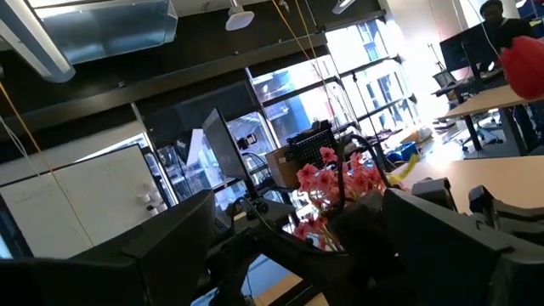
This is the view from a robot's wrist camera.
- From the camera's point of view, is the point at (82, 36) or the point at (443, 104) farther away?
- The point at (443, 104)
- Which has the lower depth value, the point at (381, 46) or the point at (209, 72)?
- The point at (209, 72)
- Note to self: check how much farther the point at (188, 132) is from the camera than the point at (110, 216). Report lengths in metres.
- 0.6 meters
- Checking: how far is the point at (488, 125) from my camera right now? Report lengths in metres.
- 3.4 meters
